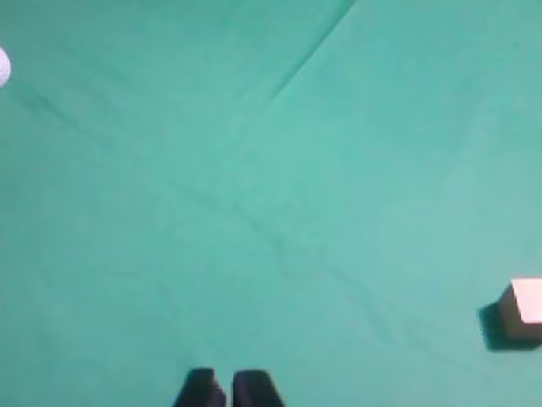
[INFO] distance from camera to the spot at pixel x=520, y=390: 45.1 centimeters
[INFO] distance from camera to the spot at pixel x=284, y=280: 48.8 centimeters
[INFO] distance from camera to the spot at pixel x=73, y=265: 48.3 centimeters
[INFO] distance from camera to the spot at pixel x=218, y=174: 53.8 centimeters
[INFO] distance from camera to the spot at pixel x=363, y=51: 62.5 centimeters
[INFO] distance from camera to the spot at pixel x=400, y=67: 61.4 centimeters
